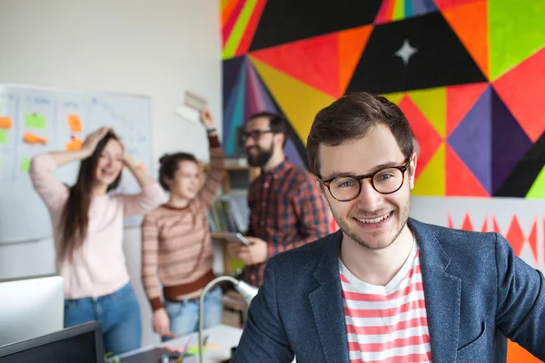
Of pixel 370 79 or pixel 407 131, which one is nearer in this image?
pixel 407 131

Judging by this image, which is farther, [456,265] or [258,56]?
[258,56]

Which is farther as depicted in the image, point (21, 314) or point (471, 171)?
point (471, 171)

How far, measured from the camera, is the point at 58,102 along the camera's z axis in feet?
10.1

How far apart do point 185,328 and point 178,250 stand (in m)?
0.45

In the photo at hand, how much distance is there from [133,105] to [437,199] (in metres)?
2.10

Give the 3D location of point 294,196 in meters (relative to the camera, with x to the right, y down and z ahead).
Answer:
(0.12, 0.08, 2.78)

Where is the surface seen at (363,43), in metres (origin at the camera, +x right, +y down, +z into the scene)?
(0.59, -0.89, 3.19)

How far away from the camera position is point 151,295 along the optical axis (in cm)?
283

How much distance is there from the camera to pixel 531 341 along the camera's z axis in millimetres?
1099

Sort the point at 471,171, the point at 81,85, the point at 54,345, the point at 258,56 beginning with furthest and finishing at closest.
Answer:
1. the point at 258,56
2. the point at 81,85
3. the point at 471,171
4. the point at 54,345

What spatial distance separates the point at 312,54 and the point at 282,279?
2.49 metres

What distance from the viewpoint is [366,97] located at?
121 cm

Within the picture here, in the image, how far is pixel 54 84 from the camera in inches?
122

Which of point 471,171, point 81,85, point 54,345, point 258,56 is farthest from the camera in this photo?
point 258,56

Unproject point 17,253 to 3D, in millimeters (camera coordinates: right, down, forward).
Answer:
(-1499, 425, 2928)

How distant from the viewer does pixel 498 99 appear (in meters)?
2.62

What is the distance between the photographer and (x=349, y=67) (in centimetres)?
327

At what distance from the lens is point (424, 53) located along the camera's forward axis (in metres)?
2.89

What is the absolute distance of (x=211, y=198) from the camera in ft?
10.8

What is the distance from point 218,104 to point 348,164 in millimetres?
3064

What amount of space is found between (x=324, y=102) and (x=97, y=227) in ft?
5.52

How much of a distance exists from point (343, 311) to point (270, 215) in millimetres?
1724
